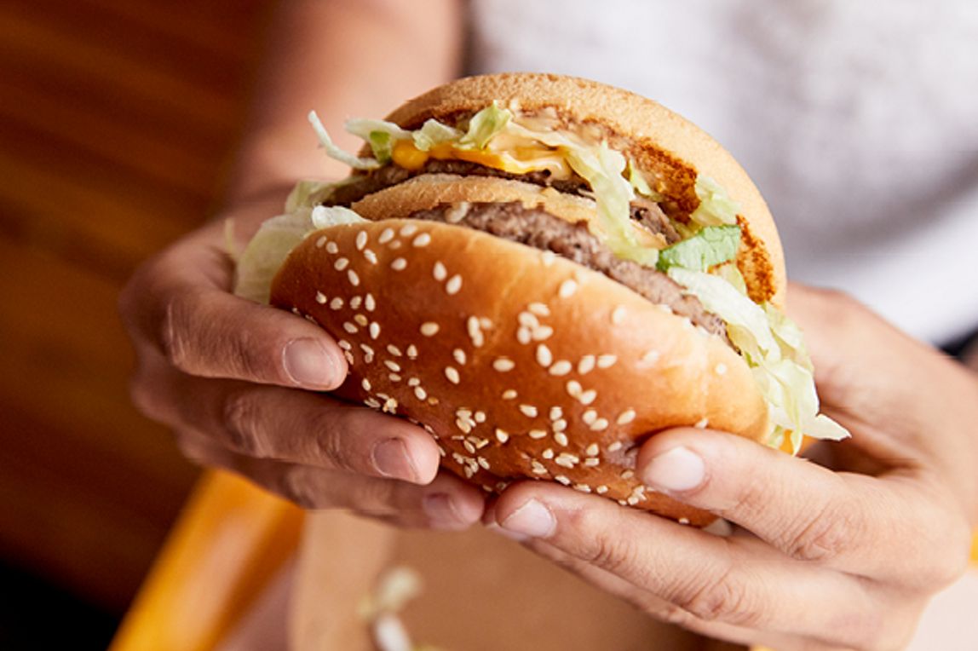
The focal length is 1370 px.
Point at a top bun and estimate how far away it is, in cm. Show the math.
Pixel: (633, 137)
Edges: (445, 84), (773, 221)
Apparent size = √((773 − 445)² + (221 − 84)²) = 355 px
Actual size ≈ 7.4 cm
Depth = focal length × actual size ÷ apparent size = 1370 × 7.4 ÷ 355 = 28.6 cm
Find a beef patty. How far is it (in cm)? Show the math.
Pixel: (575, 251)
Edges: (420, 210), (725, 325)
Apparent size = √((725 − 420)² + (325 − 210)²) = 326 px
Actual size ≈ 6.3 cm
Depth = focal length × actual size ÷ apparent size = 1370 × 6.3 ÷ 326 = 26.5 cm
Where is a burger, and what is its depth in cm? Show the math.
Pixel: (545, 284)
Edges: (285, 210), (808, 362)
Apparent size = √((808 − 285)² + (362 − 210)²) = 545 px
Actual size ≈ 11.0 cm
Depth = focal length × actual size ÷ apparent size = 1370 × 11.0 ÷ 545 = 27.7 cm
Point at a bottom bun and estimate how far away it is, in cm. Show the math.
Pixel: (514, 356)
Edges: (284, 270), (757, 438)
Apparent size = √((757 − 284)² + (438 − 270)²) = 502 px
Actual size ≈ 9.7 cm
Depth = focal length × actual size ÷ apparent size = 1370 × 9.7 ÷ 502 = 26.5 cm
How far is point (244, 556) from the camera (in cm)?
38.4
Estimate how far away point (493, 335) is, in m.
0.261
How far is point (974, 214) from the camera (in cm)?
40.0
